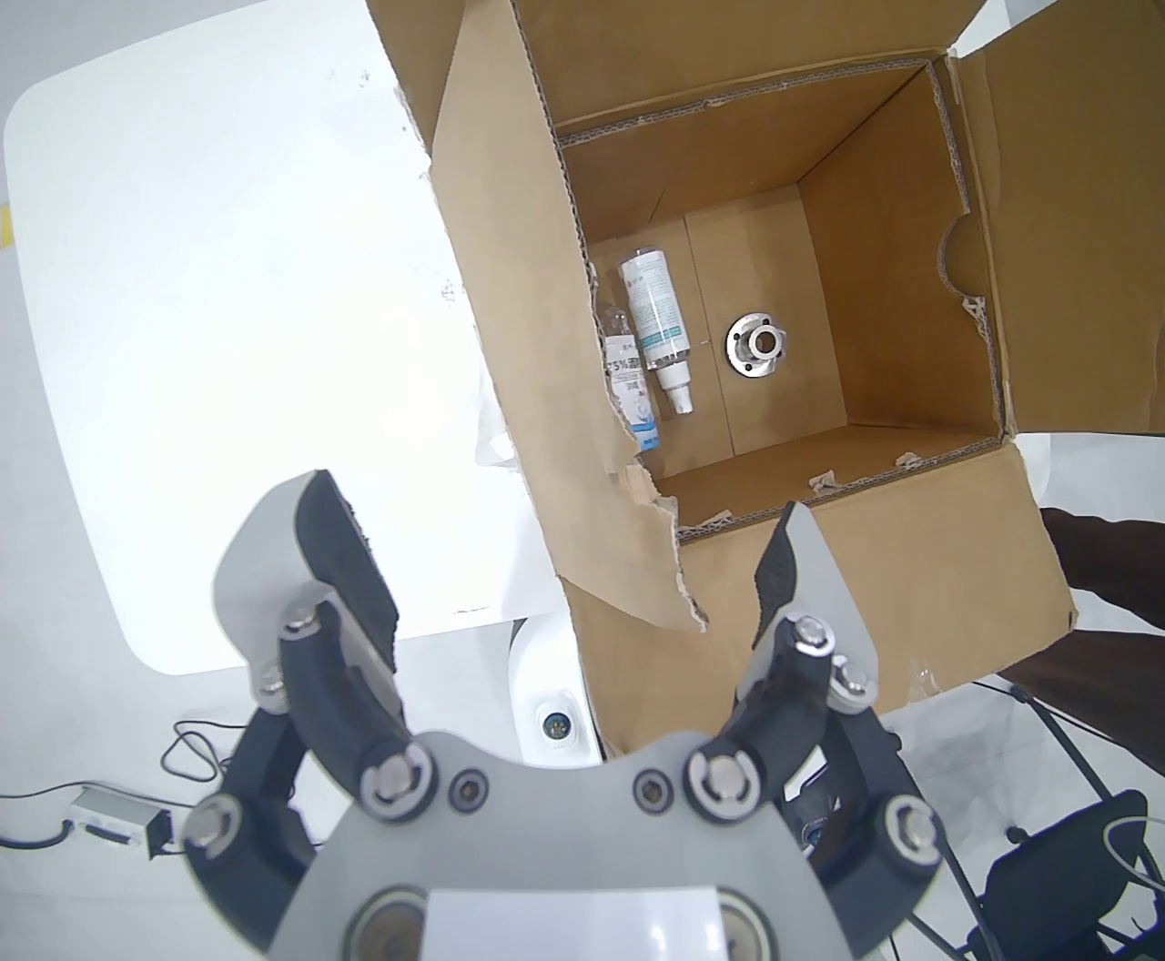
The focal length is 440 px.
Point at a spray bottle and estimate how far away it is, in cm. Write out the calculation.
Position in the image: (656, 319)
Edge pixels: (638, 249), (683, 413)
Size in the image = sqrt((683 - 638)**2 + (413 - 249)**2) = 170 px
True size ~ 14.3 cm
Depth = focal length * true size / size in the image = 440 * 14.3 / 170 = 37.0 cm
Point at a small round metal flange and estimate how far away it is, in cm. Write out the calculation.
Position in the image: (757, 341)
Edge pixels: (755, 313), (755, 379)
Size in the image = 379 - 313 = 66 px
True size ~ 5.8 cm
Depth = focal length * true size / size in the image = 440 * 5.8 / 66 = 38.7 cm
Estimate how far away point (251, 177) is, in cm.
35.7
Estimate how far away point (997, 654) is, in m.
0.229
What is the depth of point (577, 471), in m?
0.196
